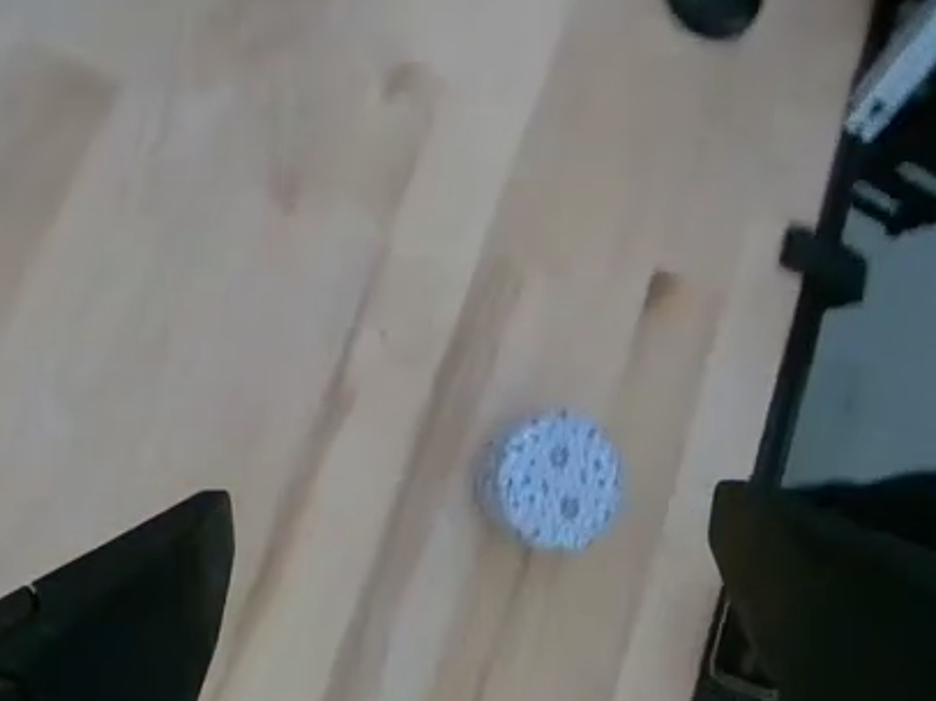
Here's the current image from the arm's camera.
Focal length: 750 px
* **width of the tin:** 6.5 centimetres
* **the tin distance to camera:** 32.9 centimetres
